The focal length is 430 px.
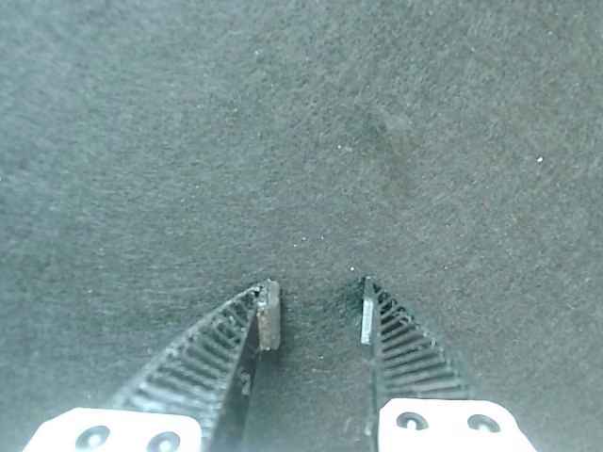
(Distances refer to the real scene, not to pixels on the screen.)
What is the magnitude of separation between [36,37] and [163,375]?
0.11 m

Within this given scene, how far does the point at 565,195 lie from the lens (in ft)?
0.50

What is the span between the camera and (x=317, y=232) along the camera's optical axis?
0.15 m

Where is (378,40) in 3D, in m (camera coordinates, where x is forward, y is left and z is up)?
(0.140, -0.027, 0.059)

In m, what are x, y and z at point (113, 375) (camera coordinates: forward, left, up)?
(0.150, 0.064, -0.054)

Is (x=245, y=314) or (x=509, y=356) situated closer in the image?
(x=245, y=314)

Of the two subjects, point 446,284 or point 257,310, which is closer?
point 257,310

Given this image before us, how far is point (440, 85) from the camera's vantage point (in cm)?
14.4

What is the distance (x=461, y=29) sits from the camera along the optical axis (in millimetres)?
141

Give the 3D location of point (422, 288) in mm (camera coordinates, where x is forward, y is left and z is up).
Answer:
(154, -45, -25)

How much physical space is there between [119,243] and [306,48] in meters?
0.09

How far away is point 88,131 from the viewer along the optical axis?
0.450ft

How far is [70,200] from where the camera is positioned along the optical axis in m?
0.14

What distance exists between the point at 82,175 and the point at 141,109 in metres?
0.03

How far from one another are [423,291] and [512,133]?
63 mm

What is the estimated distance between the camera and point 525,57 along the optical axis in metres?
0.14

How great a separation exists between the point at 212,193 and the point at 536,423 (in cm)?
14.9

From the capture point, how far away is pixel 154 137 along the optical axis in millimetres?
139

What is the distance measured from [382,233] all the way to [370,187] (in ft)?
0.05

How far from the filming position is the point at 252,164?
14.2 cm
